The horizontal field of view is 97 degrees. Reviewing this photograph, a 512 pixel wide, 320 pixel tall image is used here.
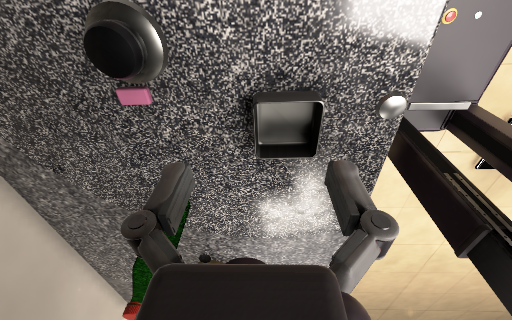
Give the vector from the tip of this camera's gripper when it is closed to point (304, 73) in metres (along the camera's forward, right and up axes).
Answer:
(0.202, 0.068, 0.129)

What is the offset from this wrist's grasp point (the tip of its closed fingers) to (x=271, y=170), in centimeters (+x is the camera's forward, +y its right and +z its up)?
(31.7, 2.9, -1.4)

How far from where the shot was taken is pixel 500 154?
0.81 metres

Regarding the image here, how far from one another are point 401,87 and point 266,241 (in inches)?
17.75

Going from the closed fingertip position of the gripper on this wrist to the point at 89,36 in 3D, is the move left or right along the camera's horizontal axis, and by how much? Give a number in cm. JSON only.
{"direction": "left", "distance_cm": 18.5}

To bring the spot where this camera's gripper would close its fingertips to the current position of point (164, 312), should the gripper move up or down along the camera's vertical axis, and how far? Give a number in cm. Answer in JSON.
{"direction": "down", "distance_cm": 1.6}

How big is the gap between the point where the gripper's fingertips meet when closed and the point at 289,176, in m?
0.33

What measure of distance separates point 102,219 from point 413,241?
2513mm

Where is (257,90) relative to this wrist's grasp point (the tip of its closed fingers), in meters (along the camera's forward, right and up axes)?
(0.220, 0.001, 0.111)

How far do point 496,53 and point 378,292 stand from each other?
2.92 metres

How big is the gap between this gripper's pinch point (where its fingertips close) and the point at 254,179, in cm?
33.5

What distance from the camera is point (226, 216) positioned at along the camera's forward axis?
530 mm

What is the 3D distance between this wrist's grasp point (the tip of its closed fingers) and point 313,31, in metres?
0.25

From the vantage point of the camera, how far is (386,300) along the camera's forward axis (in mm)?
2977

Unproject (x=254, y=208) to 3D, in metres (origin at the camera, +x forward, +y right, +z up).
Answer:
(0.509, -0.003, -0.109)

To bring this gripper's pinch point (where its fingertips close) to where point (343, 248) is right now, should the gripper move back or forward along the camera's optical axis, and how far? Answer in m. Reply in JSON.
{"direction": "back", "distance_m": 0.044}

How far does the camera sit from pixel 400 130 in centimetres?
83.8

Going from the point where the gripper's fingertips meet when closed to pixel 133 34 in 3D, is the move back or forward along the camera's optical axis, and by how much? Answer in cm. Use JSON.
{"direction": "forward", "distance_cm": 14.1}

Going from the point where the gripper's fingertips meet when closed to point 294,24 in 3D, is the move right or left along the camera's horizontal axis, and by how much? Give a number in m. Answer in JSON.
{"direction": "right", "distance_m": 0.047}

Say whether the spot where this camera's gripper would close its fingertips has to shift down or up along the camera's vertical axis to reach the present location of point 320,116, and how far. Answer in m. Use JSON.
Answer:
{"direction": "up", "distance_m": 0.068}
